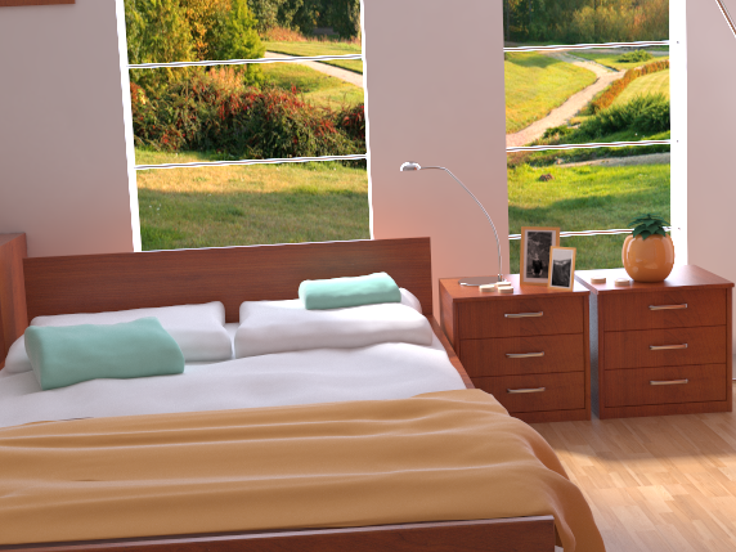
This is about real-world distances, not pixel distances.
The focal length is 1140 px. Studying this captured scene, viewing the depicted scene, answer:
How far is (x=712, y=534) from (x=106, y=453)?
144cm

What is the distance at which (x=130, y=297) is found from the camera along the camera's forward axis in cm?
401

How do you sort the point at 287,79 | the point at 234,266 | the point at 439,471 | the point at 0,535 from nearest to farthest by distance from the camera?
the point at 0,535 → the point at 439,471 → the point at 234,266 → the point at 287,79

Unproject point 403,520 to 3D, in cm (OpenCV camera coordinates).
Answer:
(7, 46, 215)

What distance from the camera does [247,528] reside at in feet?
7.02

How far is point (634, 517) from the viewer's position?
2.89 meters

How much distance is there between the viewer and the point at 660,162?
6109 mm

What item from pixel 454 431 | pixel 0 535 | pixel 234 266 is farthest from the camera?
pixel 234 266

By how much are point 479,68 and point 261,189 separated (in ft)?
7.71

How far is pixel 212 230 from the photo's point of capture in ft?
20.7

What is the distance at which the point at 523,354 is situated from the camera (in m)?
3.64

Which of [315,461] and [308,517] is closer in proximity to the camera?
[308,517]

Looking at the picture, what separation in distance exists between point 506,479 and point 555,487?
118mm

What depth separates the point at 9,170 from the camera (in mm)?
4156

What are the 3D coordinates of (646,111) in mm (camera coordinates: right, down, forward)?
(1487, -880, 6075)

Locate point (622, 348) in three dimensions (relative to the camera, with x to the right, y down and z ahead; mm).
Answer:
(816, 231, 3679)

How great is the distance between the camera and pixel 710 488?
3.07 m

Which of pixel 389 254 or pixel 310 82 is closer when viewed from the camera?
pixel 389 254

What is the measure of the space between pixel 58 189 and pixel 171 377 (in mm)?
1292

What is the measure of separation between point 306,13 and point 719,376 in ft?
11.0

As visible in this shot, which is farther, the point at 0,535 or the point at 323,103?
the point at 323,103

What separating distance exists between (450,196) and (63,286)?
1.44m

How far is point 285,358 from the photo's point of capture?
3386mm
